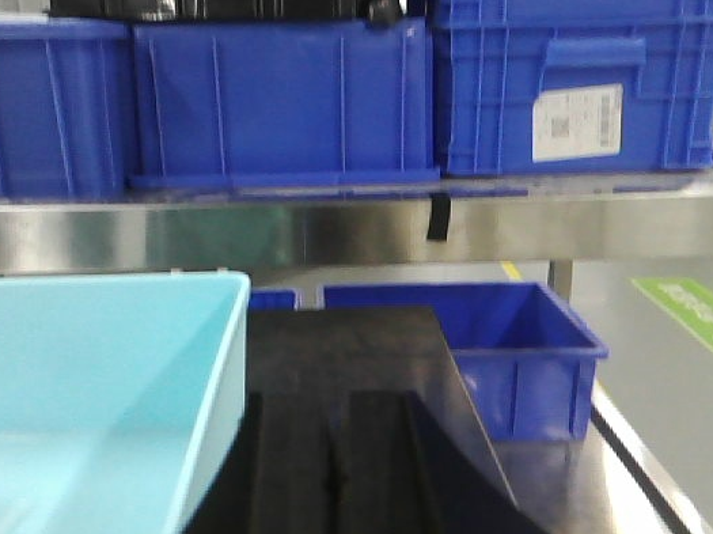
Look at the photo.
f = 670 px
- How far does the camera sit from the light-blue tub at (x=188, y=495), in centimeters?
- 22.0 cm.
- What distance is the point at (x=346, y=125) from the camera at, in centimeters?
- 75.6 cm.
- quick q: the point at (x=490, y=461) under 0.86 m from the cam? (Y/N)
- Y.
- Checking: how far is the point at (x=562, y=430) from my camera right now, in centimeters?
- 126.5 cm.
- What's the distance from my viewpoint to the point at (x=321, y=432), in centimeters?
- 10.6 cm.
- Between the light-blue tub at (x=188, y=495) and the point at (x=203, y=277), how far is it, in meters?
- 0.198 m.
